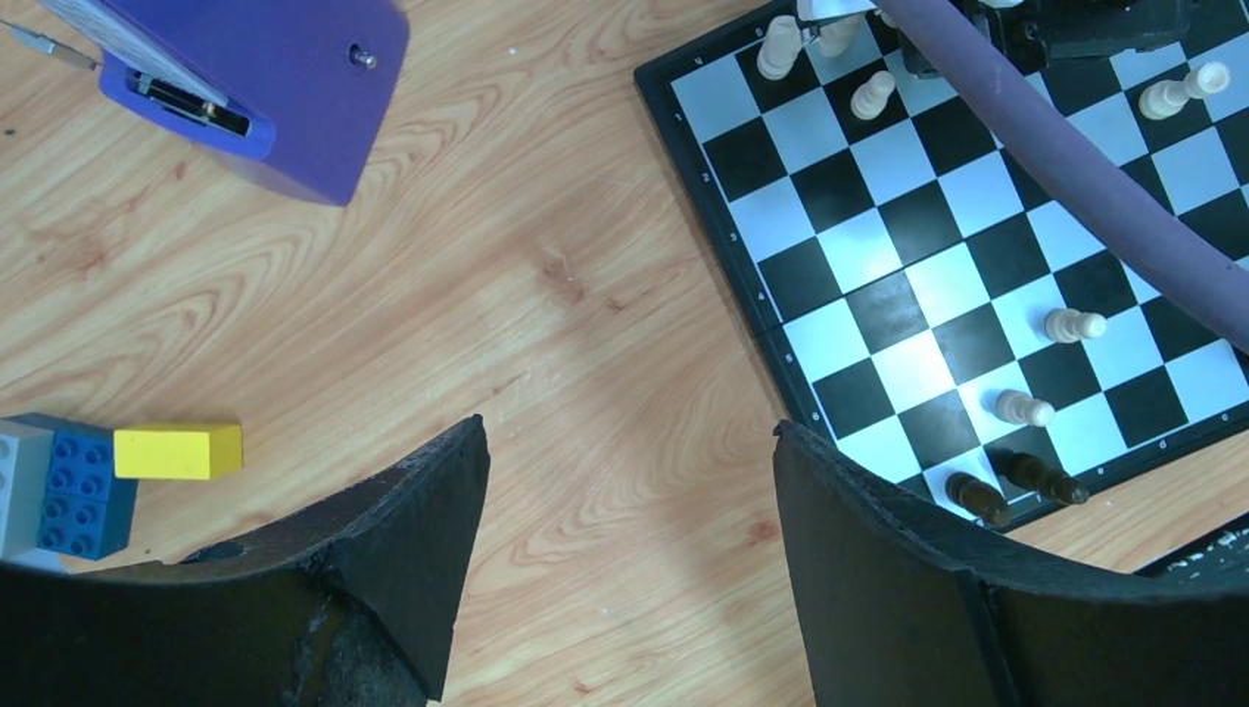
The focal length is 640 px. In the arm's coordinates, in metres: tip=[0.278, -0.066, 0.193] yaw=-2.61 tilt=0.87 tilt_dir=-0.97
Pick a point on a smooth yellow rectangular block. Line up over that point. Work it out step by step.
Smooth yellow rectangular block: pixel (193, 452)
Spot straight below the gripper: (656, 384)
Gap right in the picture ≈ -0.231 m
Gap up in the picture ≈ -0.037 m
Picture right, in the arm's axes = (cos(yaw), sin(yaw)) = (cos(-2.61), sin(-2.61)) = (-0.862, -0.507)
Picture up, in the arm's axes = (-sin(yaw), cos(yaw)) = (0.507, -0.862)
Move = gap right * picture right + gap up * picture up = -0.231 * (-0.862, -0.507) + (-0.037) * (0.507, -0.862) = (0.180, 0.149) m
New position = tip + move = (0.278, -0.066) + (0.180, 0.149) = (0.458, 0.083) m
Length of the move = sqrt(0.180^2 + 0.149^2) = 0.234 m
Lined up before moving (within 0.02 m)? 0.234 >= 0.02, so no
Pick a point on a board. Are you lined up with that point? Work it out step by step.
Board: pixel (903, 257)
Spot straight below the gripper: (656, 384)
Gap right in the picture ≈ 0.119 m
Gap up in the picture ≈ 0.065 m
Picture right, in the arm's axes = (cos(yaw), sin(yaw)) = (cos(-2.61), sin(-2.61)) = (-0.862, -0.507)
Picture up, in the arm's axes = (-sin(yaw), cos(yaw)) = (0.507, -0.862)
Move = gap right * picture right + gap up * picture up = 0.119 * (-0.862, -0.507) + 0.065 * (0.507, -0.862) = (-0.070, -0.116) m
New position = tip + move = (0.278, -0.066) + (-0.070, -0.116) = (0.208, -0.182) m
Length of the move = sqrt((-0.070)^2 + (-0.116)^2) = 0.135 m
Lined up (within 0.02 m)? 0.135 >= 0.02, so no
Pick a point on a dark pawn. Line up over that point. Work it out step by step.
Dark pawn: pixel (969, 492)
Spot straight below the gripper: (656, 384)
Gap right in the picture ≈ 0.150 m
Gap up in the picture ≈ -0.047 m
Picture right, in the arm's axes = (cos(yaw), sin(yaw)) = (cos(-2.61), sin(-2.61)) = (-0.862, -0.507)
Picture up, in the arm's axes = (-sin(yaw), cos(yaw)) = (0.507, -0.862)
Move = gap right * picture right + gap up * picture up = 0.150 * (-0.862, -0.507) + (-0.047) * (0.507, -0.862) = (-0.153, -0.036) m
New position = tip + move = (0.278, -0.066) + (-0.153, -0.036) = (0.125, -0.102) m
Length of the move = sqrt((-0.153)^2 + (-0.036)^2) = 0.157 m
Lined up before moving (within 0.02 m)? 0.157 >= 0.02, so no
